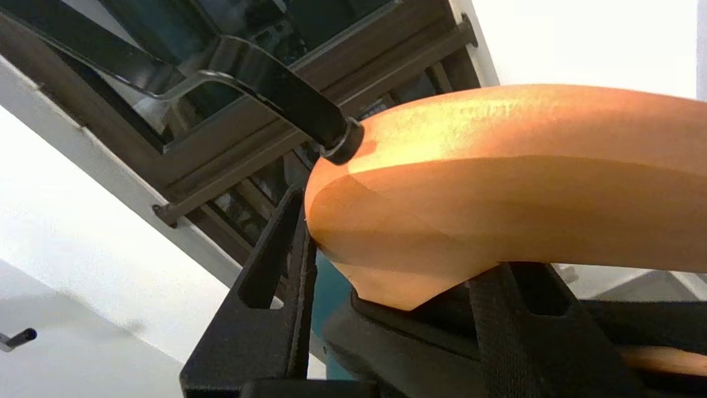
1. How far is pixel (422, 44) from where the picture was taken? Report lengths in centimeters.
84.1 centimeters or so.
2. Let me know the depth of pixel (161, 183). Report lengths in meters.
It's roughly 0.981 meters from the lens.
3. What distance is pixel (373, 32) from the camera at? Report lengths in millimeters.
832 millimeters.
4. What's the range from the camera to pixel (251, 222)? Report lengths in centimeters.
About 105.4 centimeters.
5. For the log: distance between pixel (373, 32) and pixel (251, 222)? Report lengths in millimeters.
It's about 546 millimeters.
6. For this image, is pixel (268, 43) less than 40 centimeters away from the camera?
No
